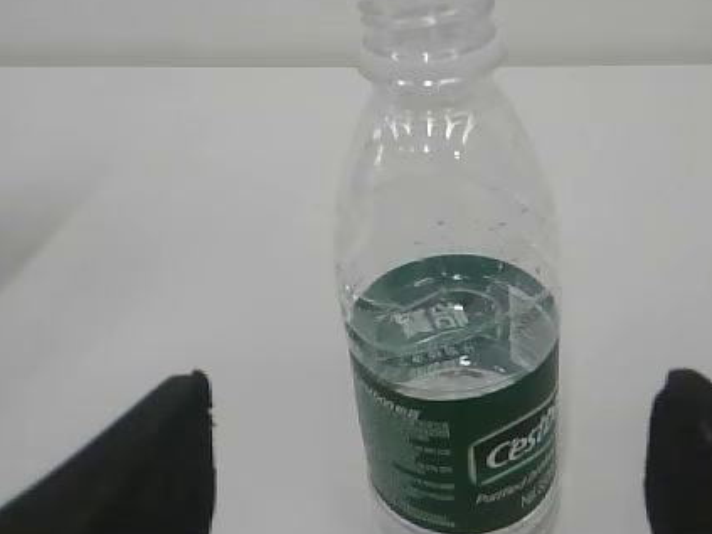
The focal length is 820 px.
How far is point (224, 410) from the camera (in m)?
0.312
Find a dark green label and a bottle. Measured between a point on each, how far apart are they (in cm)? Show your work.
Dark green label: pixel (463, 467), depth ≈ 21.6 cm
Bottle: pixel (445, 236), depth ≈ 20.0 cm
Gap across the image ≈ 6.1 cm
Depth gap = 21.6 − 20.0 = 1.6 cm
Total distance = √(gap across the image² + depth gap²) = √(6.1² + 1.6²) = 6.3 cm
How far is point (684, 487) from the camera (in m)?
0.105
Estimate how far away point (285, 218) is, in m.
0.413
